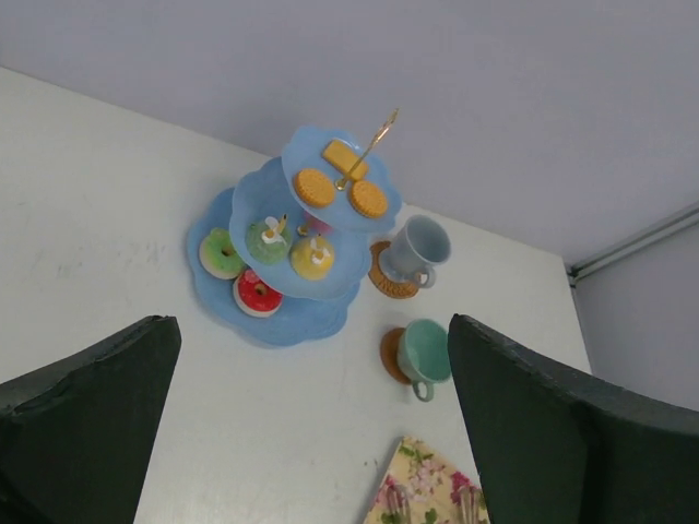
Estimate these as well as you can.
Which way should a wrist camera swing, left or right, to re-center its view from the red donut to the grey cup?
Right.

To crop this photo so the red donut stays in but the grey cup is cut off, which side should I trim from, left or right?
Right.

